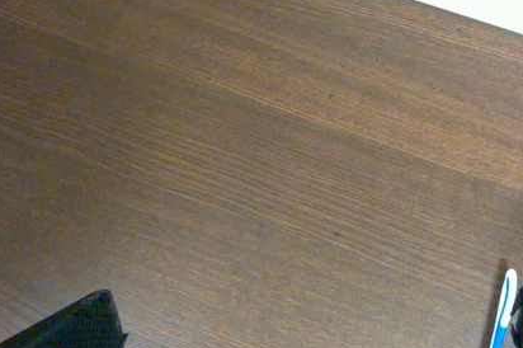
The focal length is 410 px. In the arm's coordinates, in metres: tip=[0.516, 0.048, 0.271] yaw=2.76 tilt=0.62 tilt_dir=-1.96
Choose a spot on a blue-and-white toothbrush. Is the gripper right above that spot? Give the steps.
Blue-and-white toothbrush: pixel (508, 288)
Going straight down, the gripper lands at: (319, 252)
Gap right in the image ≈ 0.167 m
Gap up in the image ≈ -0.030 m
Image right, in the arm's axes = (cos(yaw), sin(yaw)) = (cos(2.76), sin(2.76)) = (-0.928, 0.372)
Image up, in the arm's axes = (-sin(yaw), cos(yaw)) = (-0.372, -0.928)
Move = gap right · image right + gap up · image up = 0.167 · (-0.928, 0.372) + (-0.030) · (-0.372, -0.928) = (-0.144, 0.090) m
Goal = tip + move = (0.516, 0.048) + (-0.144, 0.090) = (0.372, 0.138) m
Length of the move = √((-0.144)² + 0.090²) = 0.170 m
Lined up (within 0.02 m)? 0.170 ≥ 0.02, so no
